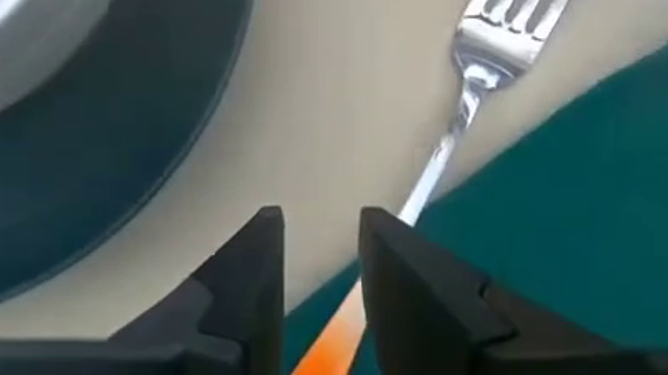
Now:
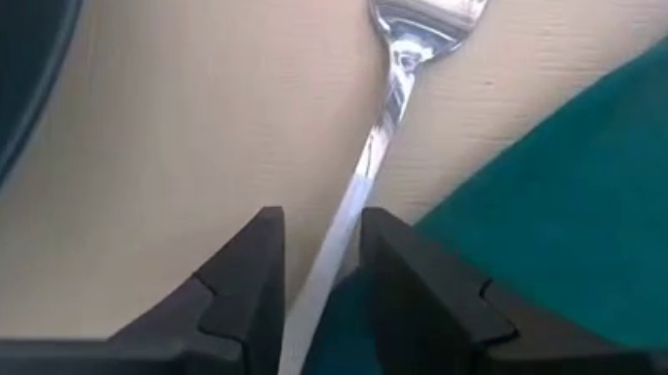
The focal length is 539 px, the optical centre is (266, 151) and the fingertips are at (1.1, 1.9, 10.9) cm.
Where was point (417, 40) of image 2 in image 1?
[484, 70]
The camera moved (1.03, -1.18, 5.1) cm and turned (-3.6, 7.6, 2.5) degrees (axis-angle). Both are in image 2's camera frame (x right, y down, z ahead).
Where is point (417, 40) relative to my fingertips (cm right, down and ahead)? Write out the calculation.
In image 1: (484, 70)
Lens distortion: small, but the parallax is too slight for a reliable depth
Depth by eye ≈ 11.8 cm
Right of the camera = (x − centre x) × depth ÷ focal length = (417 − 266) × 11.8 ÷ 539 = 3.3 cm
Down from the camera = (y − centre y) × depth ÷ focal length = (40 − 151) × 11.8 ÷ 539 = -2.4 cm
From the fingertips = (right, down, depth) − fingertips = (3.3, -2.4, 11.8) − (1.1, 1.9, 10.9) = (2.2, -4.3, 0.9) cm
Would the fingertips close on that exact spot? no
